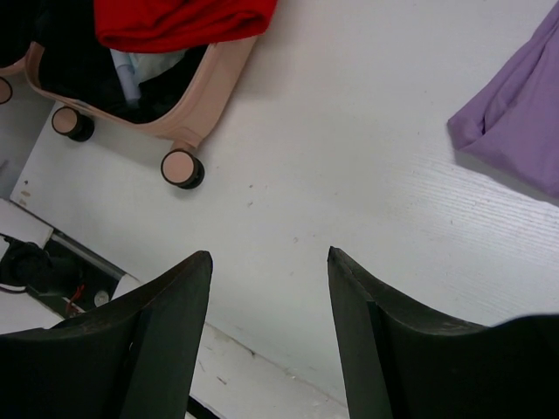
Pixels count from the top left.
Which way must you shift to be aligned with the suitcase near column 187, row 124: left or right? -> left
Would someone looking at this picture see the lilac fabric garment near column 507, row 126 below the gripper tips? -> no
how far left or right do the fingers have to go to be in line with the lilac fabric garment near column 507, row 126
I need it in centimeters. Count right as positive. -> 25.4
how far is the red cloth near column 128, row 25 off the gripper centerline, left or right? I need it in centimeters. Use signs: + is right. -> -19.3
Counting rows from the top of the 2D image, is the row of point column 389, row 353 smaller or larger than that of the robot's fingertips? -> larger
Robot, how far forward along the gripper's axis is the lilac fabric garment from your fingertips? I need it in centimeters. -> 22.9
